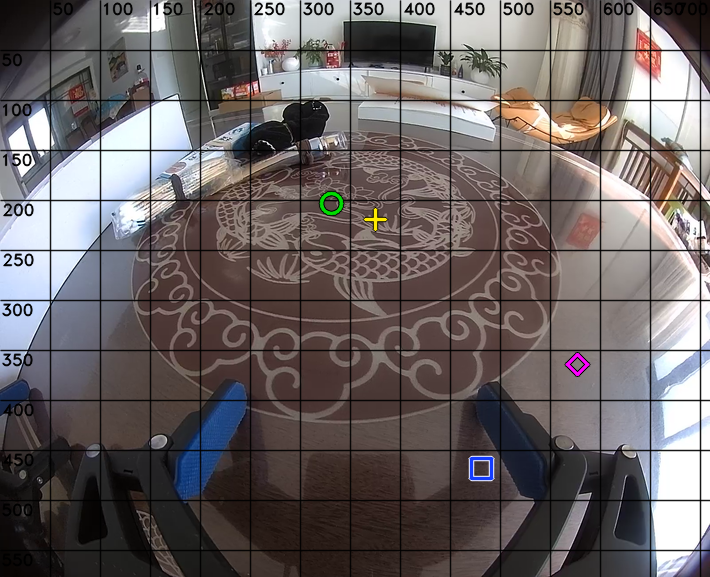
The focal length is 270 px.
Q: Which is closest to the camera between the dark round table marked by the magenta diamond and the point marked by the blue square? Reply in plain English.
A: Between the dark round table marked by the magenta diamond and the point marked by the blue square, the lens is nearest to the point marked by the blue square.
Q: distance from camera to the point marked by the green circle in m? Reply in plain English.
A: The distance between the lens and the point marked by the green circle is 0.198 m.
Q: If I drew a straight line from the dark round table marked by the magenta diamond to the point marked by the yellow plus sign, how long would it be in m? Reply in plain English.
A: The real-world distance between the dark round table marked by the magenta diamond and the point marked by the yellow plus sign is approximately 0.164 m.
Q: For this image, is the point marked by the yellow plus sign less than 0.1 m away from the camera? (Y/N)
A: N
